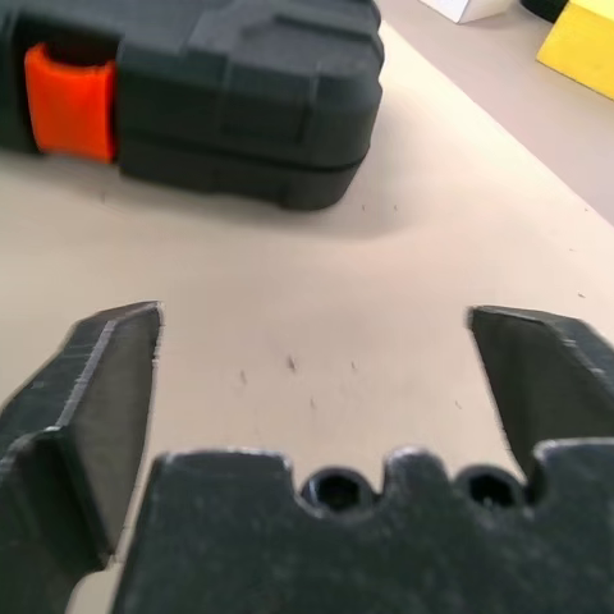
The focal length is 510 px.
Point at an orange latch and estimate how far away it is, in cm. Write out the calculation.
Position in the image: (72, 99)
Endpoints: (29, 103), (113, 102)
Size in pixels = sqrt((113 - 29)^2 + (103 - 102)^2) = 84 px
Actual size: about 3.2 cm
Depth = focal length * actual size / size in pixels = 510 * 3.2 / 84 = 19.4 cm
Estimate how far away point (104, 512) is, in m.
0.067
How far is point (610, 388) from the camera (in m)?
0.065
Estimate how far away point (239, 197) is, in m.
0.226
